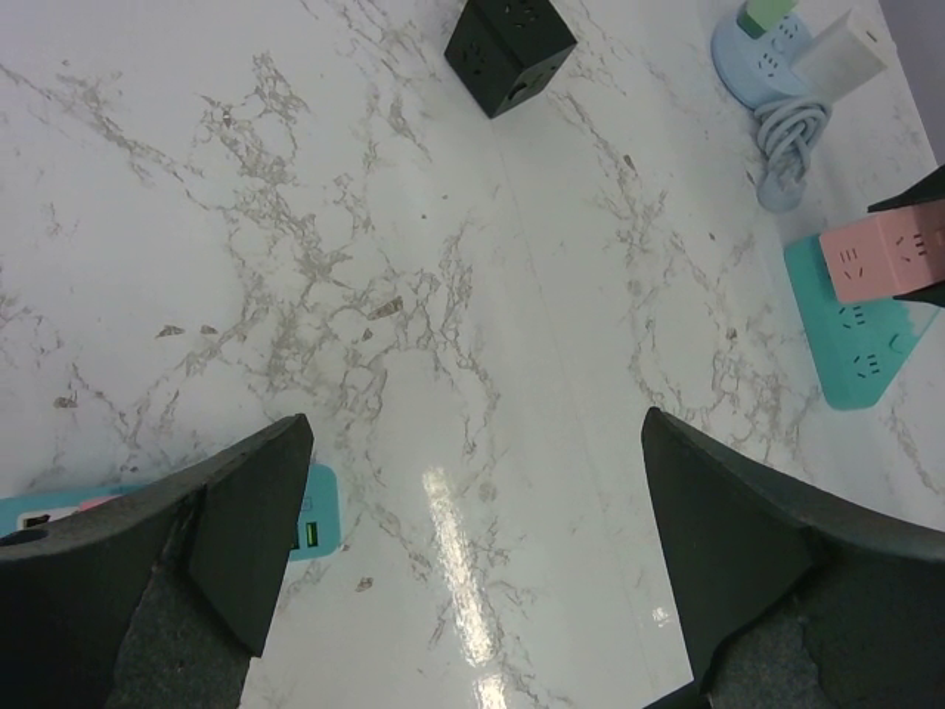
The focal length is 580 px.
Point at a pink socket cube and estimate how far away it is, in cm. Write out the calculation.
Location: (888, 254)
Opposite edges: (880, 213), (896, 294)
Size in the image = √((896 - 880)² + (294 - 213)²) = 83 px
Actual size ≈ 5.8 cm
Distance = focal length · actual size / size in the image = 580 · 5.8 / 83 = 40.5 cm
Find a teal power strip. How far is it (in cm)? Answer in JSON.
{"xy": [864, 340], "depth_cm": 47.5}
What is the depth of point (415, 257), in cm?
38.7
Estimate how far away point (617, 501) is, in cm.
40.5
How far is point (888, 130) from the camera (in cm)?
59.7
